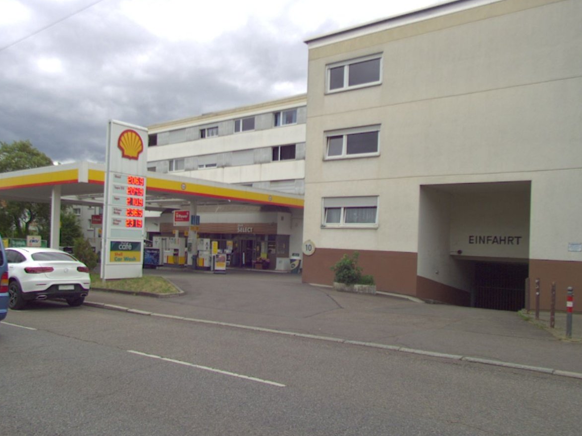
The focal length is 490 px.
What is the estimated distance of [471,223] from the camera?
2102cm

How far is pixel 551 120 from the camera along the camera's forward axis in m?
16.3

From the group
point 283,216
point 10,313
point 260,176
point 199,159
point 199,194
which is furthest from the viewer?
point 199,159

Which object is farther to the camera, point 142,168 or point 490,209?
point 490,209

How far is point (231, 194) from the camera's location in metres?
29.1

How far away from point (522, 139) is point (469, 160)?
5.40 ft

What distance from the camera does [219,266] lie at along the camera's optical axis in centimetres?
2932

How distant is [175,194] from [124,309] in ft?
43.7

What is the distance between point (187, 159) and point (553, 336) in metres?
38.7

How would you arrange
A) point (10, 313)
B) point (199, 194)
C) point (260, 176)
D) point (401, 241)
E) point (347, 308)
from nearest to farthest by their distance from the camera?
point (10, 313), point (347, 308), point (401, 241), point (199, 194), point (260, 176)

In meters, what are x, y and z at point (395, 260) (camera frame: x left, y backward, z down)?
(-3.81, -18.68, 1.53)

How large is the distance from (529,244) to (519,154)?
15.3 ft

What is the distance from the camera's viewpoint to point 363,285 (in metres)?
17.3

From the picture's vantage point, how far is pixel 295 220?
37.2 metres

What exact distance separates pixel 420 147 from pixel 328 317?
9.02 m

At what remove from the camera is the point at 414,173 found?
18493mm

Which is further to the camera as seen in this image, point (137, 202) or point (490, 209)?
point (490, 209)

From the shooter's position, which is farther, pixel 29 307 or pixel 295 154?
pixel 295 154

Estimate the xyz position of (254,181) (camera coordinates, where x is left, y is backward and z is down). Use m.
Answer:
(2.98, -39.74, -2.85)

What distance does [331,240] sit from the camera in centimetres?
2024

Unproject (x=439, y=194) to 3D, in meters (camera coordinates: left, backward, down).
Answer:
(-5.78, -20.19, -0.90)

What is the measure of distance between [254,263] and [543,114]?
78.1ft

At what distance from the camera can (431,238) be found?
19.4 metres
